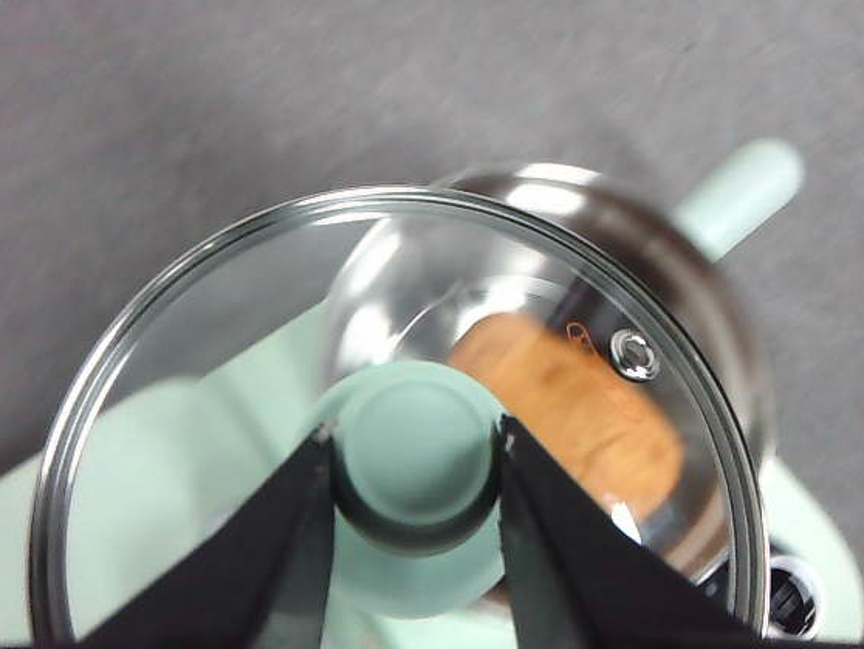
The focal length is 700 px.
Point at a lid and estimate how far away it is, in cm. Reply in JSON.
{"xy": [291, 353], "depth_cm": 31.2}
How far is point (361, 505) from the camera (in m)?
0.11
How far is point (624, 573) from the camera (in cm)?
7.6
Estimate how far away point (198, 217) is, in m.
0.40
